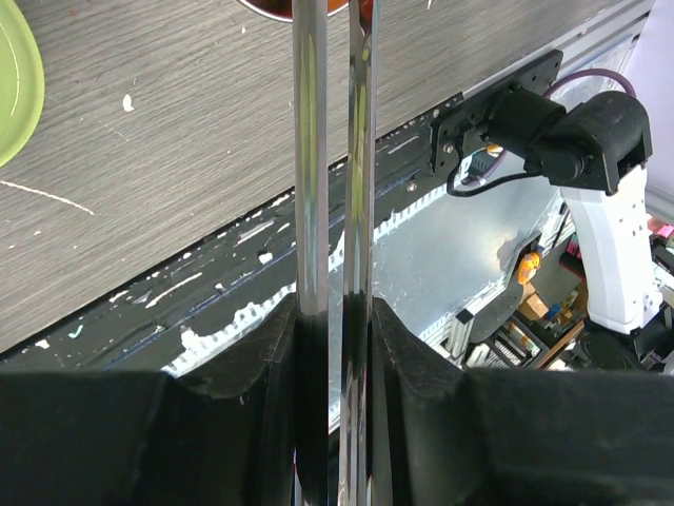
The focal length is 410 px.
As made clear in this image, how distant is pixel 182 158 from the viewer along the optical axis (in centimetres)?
26.9

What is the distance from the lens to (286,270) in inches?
15.81

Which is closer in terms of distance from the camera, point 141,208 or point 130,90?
point 130,90

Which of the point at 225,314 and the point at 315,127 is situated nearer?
the point at 315,127

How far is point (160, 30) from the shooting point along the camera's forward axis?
21.7 cm

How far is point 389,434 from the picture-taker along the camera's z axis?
0.069m

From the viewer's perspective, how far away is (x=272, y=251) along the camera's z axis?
14.81 inches

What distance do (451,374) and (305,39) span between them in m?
0.085

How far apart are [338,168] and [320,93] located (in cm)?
26.4

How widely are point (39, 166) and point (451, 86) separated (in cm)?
34.1

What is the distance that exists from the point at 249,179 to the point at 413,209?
0.228m

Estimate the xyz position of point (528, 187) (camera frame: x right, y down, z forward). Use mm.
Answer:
(307, -109, 664)

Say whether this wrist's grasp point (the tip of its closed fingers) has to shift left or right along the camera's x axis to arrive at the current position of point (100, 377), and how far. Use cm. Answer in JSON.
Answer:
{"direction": "left", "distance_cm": 1.8}

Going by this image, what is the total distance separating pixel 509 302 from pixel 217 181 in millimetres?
1583

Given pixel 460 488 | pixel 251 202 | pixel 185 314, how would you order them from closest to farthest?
pixel 460 488 < pixel 251 202 < pixel 185 314

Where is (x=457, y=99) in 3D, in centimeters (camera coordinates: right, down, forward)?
(12.0, -15.5, 41.2)

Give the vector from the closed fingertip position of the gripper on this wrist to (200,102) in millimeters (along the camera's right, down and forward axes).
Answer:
(-83, -111, 105)

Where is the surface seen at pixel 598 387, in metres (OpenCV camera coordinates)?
(0.022, 0.011, 0.034)

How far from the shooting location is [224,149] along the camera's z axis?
0.934ft

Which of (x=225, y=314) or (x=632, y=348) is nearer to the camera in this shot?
(x=225, y=314)

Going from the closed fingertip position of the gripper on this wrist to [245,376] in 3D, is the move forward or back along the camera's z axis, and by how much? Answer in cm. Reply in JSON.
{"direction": "back", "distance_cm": 7.4}

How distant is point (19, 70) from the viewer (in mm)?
180

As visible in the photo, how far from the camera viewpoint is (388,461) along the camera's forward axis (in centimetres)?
7.1

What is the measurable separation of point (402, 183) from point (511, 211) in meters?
0.327

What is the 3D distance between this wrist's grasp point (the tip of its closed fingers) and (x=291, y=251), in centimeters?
24.7

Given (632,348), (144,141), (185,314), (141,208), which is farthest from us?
(632,348)

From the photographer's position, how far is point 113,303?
0.302 metres
